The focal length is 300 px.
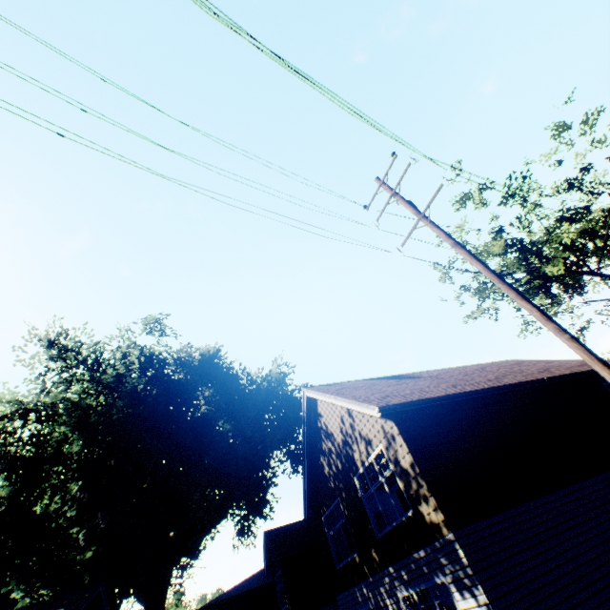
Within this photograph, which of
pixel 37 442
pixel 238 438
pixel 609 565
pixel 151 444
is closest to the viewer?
pixel 609 565

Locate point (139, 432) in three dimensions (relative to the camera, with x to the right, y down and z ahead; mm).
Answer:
(-14071, 10827, 25953)

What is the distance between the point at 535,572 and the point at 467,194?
23.0 meters

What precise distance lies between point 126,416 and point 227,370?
31.4 feet

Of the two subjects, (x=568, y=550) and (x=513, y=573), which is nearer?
(x=513, y=573)

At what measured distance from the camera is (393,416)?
9.87 metres

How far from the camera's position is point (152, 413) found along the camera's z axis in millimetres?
27078

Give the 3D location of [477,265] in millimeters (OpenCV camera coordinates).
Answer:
(4120, -947, 7305)

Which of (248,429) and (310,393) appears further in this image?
(248,429)

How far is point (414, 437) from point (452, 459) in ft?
3.95

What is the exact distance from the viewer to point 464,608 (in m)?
7.32

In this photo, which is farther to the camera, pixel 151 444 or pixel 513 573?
pixel 151 444

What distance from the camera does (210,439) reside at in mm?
29453

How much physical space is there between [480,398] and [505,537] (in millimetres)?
4468

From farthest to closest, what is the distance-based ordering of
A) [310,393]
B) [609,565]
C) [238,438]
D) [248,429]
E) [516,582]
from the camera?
[238,438], [248,429], [310,393], [609,565], [516,582]

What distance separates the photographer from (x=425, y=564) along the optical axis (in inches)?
335

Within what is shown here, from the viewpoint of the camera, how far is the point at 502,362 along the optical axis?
20266 millimetres

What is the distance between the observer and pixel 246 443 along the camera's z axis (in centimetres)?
3241

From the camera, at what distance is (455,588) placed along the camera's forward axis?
24.8 ft

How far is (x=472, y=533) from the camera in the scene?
772 centimetres

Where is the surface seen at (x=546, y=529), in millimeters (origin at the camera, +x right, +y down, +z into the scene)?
(6498, 6037, 8203)

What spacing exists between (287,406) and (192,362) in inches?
415

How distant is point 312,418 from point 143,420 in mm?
16401
